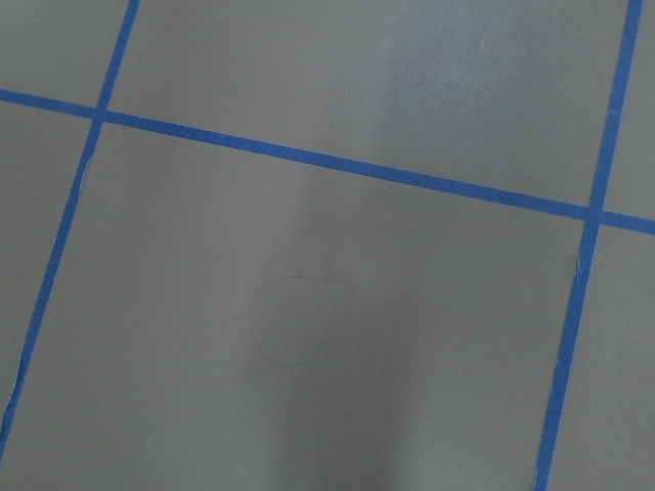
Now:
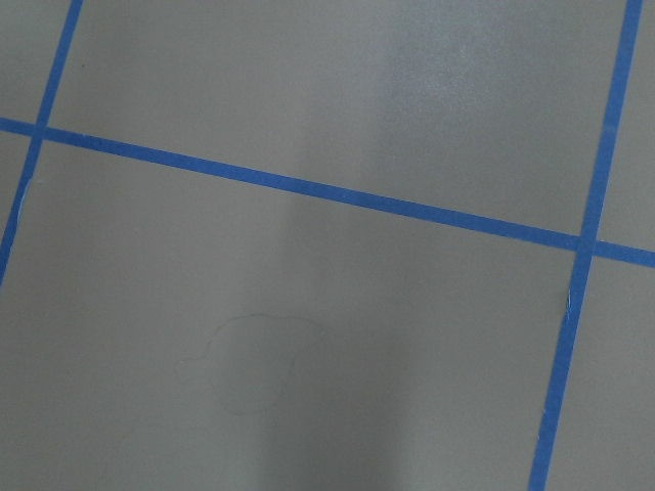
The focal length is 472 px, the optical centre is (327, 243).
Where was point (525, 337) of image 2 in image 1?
[539, 296]
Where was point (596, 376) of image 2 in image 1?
[603, 332]
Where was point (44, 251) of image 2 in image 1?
[102, 220]
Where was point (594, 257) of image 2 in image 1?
[601, 225]
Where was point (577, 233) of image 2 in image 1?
[586, 204]
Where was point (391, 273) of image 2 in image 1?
[418, 240]
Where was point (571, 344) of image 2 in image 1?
[581, 303]
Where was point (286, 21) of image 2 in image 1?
[323, 18]
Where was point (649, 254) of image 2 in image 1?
[650, 222]
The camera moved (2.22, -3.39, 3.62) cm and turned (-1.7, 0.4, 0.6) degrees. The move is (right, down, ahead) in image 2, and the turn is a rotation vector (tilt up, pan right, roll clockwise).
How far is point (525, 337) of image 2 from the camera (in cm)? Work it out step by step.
Same point in image 1: (539, 296)
Lens distortion: small
With the camera's turn undone = (539, 296) rotated by (1.7, -0.4, -0.6) degrees = (535, 280)
Disparity in y = 280 − 337 = -57 px
Pixels from centre = 280 − 243 = 37 px
Depth = (focal length × move down − pixels from centre × move ahead) / disparity = (472 × (-3.39) − 37 × 3.62) / (-57) = (-1600.08 − 133.94) / (-57) = -1734.02 / (-57) = 30.4 cm
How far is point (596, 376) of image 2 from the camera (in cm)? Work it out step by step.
Same point in image 1: (603, 332)
Lens distortion: small
With the camera's turn undone = (603, 332) rotated by (1.7, -0.4, -0.6) degrees = (598, 314)
Disparity in y = 314 − 376 = -62 px
Pixels from centre = 314 − 243 = 71 px
Depth = (focal length × move down − pixels from centre × move ahead) / disparity = (472 × (-3.39) − 71 × 3.62) / (-62) = (-1600.08 − 257.02) / (-62) = -1857.1 / (-62) = 30.0 cm
